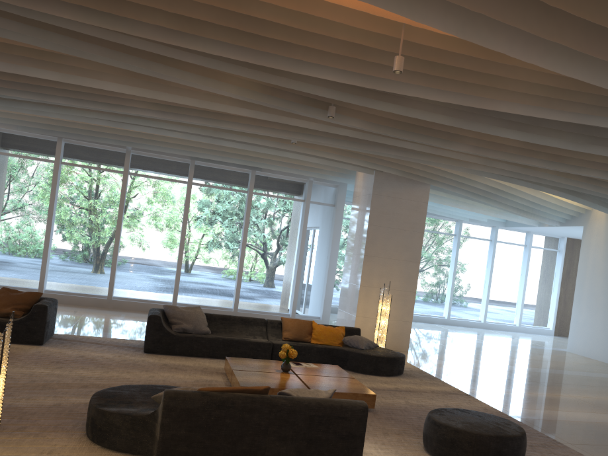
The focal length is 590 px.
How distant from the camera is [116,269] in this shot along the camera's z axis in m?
13.3

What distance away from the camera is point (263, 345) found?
8.94 meters

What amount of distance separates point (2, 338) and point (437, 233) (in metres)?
16.7

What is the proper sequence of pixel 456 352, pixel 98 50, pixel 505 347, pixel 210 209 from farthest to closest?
pixel 505 347
pixel 210 209
pixel 456 352
pixel 98 50

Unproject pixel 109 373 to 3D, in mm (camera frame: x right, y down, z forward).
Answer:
(-2345, 1764, 7131)

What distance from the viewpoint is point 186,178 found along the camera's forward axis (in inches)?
537

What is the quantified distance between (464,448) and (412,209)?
7.37 meters

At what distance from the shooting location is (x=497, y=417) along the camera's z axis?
19.0 ft

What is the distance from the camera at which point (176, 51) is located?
19.5 feet

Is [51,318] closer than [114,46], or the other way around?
[114,46]

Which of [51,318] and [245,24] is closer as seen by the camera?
[245,24]

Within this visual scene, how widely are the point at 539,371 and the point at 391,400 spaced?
544cm

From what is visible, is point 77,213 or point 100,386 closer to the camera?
point 100,386

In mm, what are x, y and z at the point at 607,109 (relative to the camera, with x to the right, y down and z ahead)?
(3156, -1235, 6017)

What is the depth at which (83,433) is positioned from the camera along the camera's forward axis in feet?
16.3

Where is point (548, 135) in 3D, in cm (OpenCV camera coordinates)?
(301, -114, 716)

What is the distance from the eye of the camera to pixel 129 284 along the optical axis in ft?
43.6

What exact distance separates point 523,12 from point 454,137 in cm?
393

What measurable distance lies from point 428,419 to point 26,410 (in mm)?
3732

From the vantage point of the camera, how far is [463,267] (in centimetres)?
1948

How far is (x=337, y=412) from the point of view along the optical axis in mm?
4728

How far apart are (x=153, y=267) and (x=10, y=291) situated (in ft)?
15.4

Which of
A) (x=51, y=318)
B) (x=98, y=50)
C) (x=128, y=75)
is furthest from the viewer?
(x=51, y=318)
